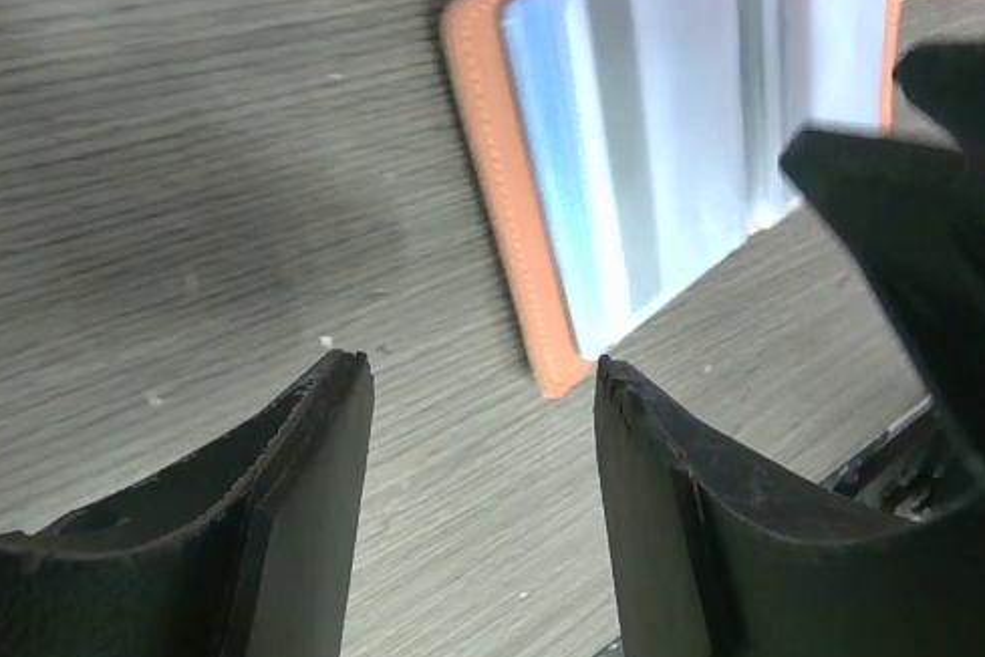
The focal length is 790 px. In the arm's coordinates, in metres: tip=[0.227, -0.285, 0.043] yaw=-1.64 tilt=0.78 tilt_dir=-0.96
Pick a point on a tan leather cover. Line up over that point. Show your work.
Tan leather cover: pixel (470, 21)
Where the gripper would land: (396, 312)
Error right in the image ≈ 0.016 m
Error up in the image ≈ 0.060 m
Image right, in the arm's axes = (cos(yaw), sin(yaw)) = (cos(-1.64), sin(-1.64)) = (-0.069, -0.998)
Image up, in the arm's axes = (-sin(yaw), cos(yaw)) = (0.998, -0.069)
Move = error right × image right + error up × image up = 0.016 × (-0.069, -0.998) + 0.060 × (0.998, -0.069) = (0.059, -0.020) m
Target = tip + move = (0.227, -0.285) + (0.059, -0.020) = (0.286, -0.305) m
Length of the move = √(0.059² + (-0.020)²) = 0.062 m
Lined up to begin with (within 0.02 m)? 0.062 ≥ 0.02, so no
